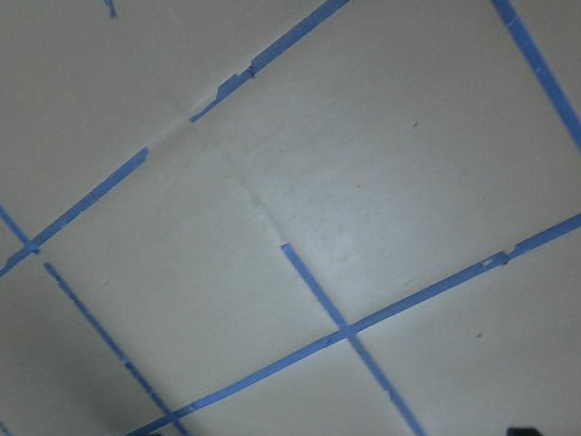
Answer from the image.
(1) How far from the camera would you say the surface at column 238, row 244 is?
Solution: Approximately 20.2 inches
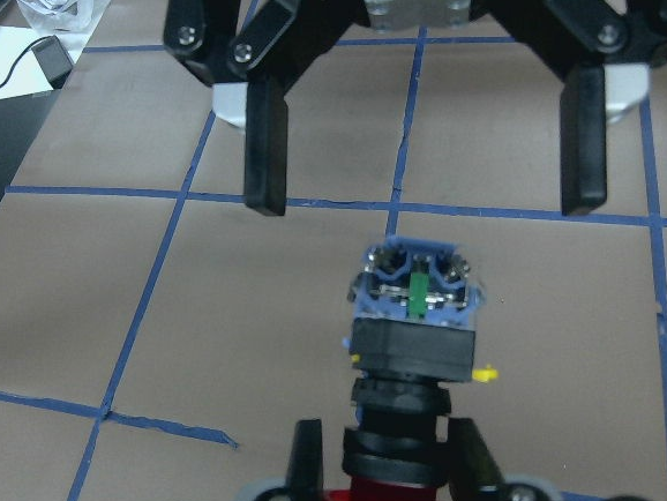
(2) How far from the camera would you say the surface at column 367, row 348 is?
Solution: Approximately 5.4 inches
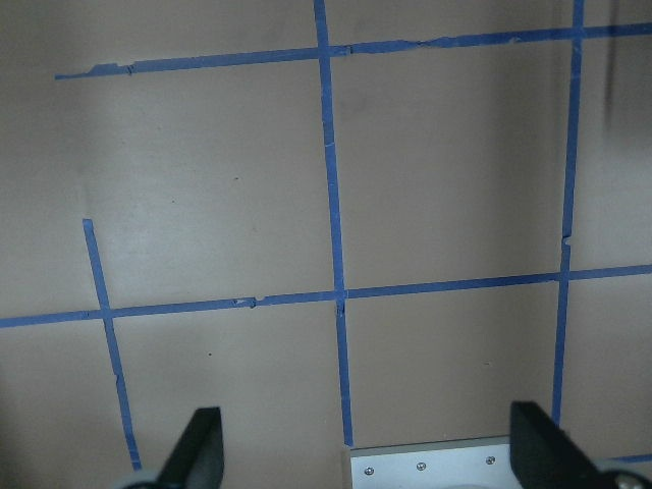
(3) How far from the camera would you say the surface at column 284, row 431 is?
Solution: Approximately 21.2 inches
